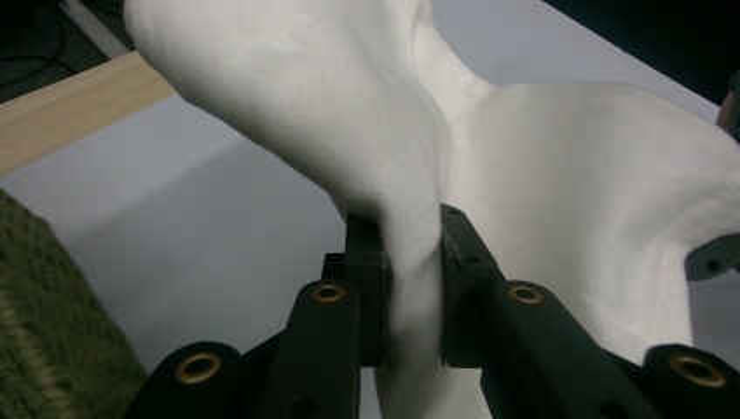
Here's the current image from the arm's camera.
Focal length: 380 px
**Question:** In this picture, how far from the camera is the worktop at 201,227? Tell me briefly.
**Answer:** Roughly 28.4 centimeters from the viewpoint.

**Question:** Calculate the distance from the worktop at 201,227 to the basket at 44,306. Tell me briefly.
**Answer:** The distance is about 12.8 centimeters.

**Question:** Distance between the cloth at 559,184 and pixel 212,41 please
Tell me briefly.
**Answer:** roughly 10.9 centimeters

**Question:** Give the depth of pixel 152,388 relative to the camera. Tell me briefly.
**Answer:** 5.2 centimeters or so.

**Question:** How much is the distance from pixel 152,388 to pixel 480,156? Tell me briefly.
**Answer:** approx 13.2 centimeters

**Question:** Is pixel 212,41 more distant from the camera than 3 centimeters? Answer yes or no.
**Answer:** yes

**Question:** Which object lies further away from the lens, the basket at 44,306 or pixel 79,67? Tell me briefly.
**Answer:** Pixel 79,67 is the more distant one.

